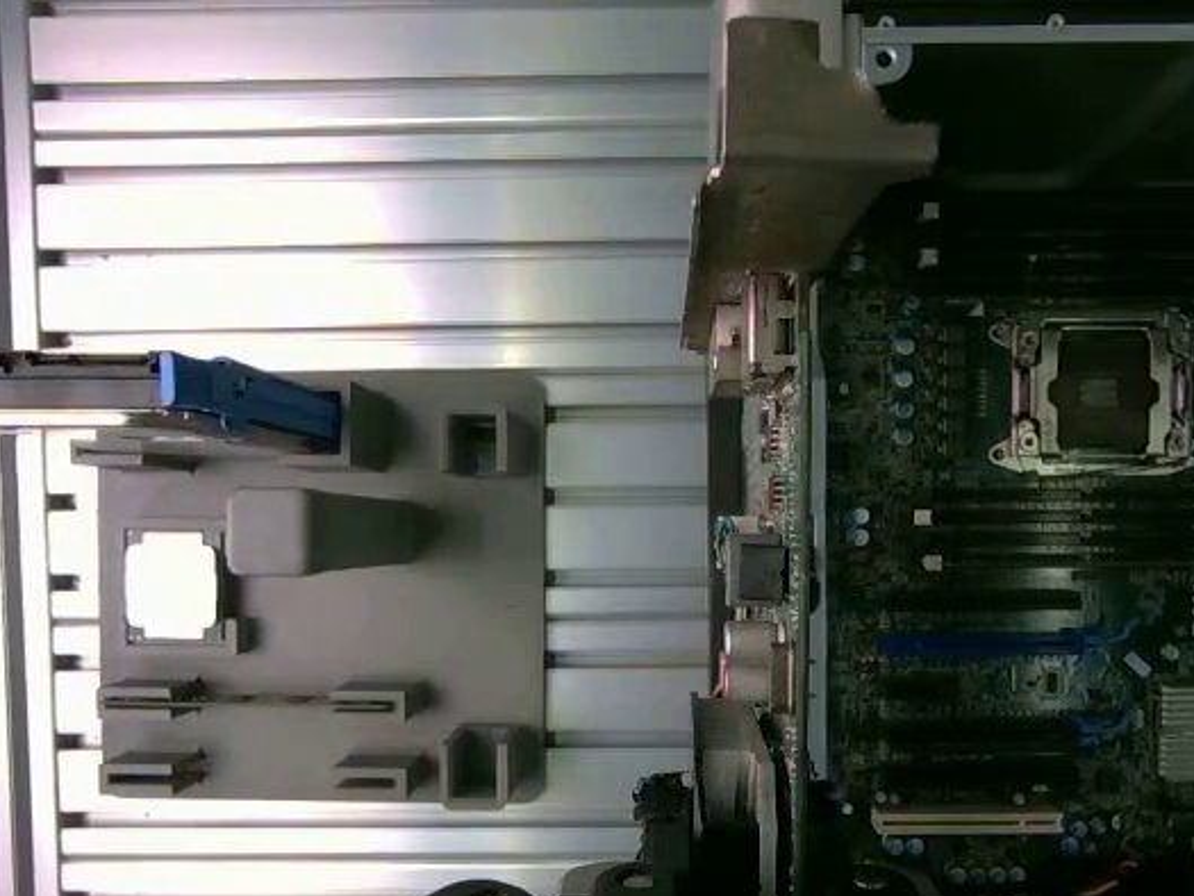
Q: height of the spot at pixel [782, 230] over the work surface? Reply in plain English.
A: Measured up from the work surface, the spot at pixel [782, 230] is at 30.6 centimeters.
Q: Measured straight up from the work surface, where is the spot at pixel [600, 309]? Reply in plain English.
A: The spot at pixel [600, 309] is 0.0 centimeters above the work surface.
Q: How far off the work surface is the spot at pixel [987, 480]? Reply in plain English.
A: Measured up from the work surface, the spot at pixel [987, 480] is at 1.5 centimeters.
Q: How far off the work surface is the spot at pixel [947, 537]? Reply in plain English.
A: Measured up from the work surface, the spot at pixel [947, 537] is at 1.7 centimeters.
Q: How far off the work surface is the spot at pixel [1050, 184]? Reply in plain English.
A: Measured up from the work surface, the spot at pixel [1050, 184] is at 1.9 centimeters.
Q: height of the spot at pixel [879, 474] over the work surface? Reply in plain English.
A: The spot at pixel [879, 474] is 1.6 centimeters above the work surface.
